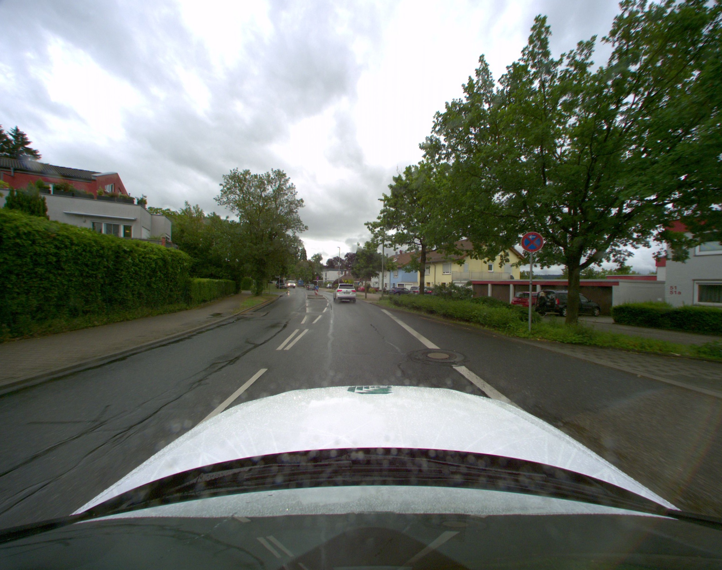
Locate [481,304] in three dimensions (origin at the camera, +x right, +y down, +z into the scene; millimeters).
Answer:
(4144, 764, 9720)

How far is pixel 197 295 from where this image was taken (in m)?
16.3

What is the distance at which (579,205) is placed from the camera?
8.71 meters

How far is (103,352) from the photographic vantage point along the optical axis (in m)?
5.96

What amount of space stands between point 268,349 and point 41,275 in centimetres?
675

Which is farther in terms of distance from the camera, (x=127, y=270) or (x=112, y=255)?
(x=127, y=270)

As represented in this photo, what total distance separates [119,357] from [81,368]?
34.0 inches

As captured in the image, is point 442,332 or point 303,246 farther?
point 303,246

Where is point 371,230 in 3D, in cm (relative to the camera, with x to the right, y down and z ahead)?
(36, -369, 1904)

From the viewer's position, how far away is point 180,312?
13.7m

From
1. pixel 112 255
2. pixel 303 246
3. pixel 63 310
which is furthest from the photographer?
pixel 303 246

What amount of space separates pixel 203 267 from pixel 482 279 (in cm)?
3275

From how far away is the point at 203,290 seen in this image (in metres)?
17.4

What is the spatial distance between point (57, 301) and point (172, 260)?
5.49 metres

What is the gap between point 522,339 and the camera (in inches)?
282

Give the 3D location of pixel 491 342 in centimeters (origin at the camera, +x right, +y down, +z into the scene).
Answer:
(327, 151, 702)

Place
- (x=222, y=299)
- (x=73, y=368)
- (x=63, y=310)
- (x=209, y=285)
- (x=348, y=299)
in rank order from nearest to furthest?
(x=73, y=368) → (x=63, y=310) → (x=209, y=285) → (x=348, y=299) → (x=222, y=299)

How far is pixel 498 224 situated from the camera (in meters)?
12.7

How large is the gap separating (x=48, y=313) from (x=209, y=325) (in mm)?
4096

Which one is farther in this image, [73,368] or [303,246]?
[303,246]

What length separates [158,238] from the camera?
2468 cm

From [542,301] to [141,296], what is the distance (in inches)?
836

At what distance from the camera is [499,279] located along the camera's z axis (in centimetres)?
2711
